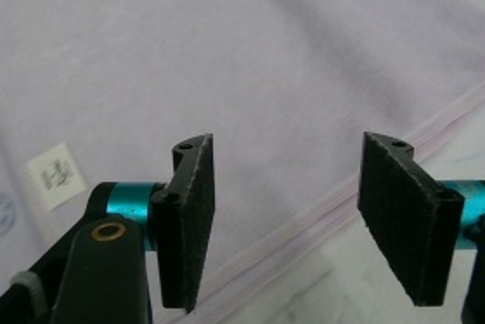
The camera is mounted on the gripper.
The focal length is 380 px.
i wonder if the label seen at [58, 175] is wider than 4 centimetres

No

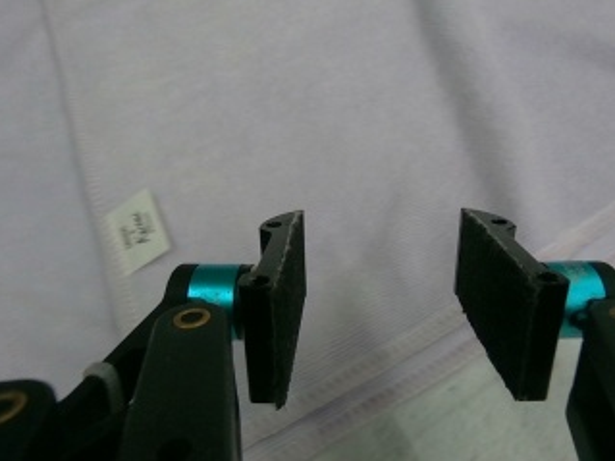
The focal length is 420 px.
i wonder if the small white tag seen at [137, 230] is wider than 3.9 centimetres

No

